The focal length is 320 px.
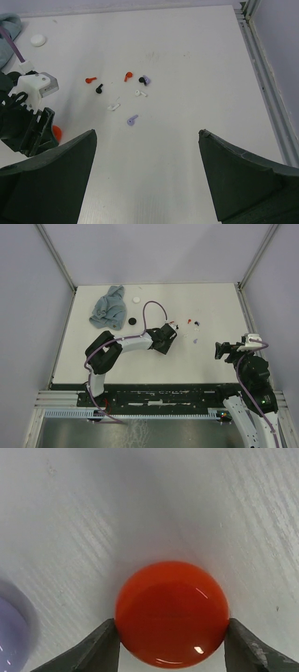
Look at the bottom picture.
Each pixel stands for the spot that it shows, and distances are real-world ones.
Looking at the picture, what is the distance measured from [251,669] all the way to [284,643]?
0.062m

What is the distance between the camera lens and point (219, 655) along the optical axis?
0.149 meters

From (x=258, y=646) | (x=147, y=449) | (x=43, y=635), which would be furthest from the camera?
(x=43, y=635)

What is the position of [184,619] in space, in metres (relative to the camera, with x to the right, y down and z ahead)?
(0.014, 0.024, 0.125)

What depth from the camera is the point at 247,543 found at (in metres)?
0.132

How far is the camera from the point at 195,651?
0.128 metres

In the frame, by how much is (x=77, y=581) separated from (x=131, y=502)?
0.141 ft

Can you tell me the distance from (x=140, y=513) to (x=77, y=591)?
0.046m

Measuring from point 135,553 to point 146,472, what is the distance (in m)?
0.034

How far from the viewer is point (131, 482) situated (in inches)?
5.11

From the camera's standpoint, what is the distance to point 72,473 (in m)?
0.131

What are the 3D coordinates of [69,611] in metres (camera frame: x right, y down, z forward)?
(-0.037, 0.024, 0.149)

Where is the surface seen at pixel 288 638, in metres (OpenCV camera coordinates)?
(0.067, 0.037, 0.143)

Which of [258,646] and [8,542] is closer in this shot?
[258,646]

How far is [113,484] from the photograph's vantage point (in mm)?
131

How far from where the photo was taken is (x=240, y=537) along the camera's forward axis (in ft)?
0.432

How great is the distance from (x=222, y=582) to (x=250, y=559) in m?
0.016

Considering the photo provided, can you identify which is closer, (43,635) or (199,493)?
(199,493)

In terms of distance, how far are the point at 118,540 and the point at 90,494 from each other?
22 millimetres

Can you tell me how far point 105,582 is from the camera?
0.470 ft

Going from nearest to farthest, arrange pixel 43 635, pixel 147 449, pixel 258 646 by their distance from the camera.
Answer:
pixel 258 646, pixel 147 449, pixel 43 635

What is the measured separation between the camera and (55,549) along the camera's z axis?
14.1cm

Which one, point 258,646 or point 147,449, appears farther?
point 147,449
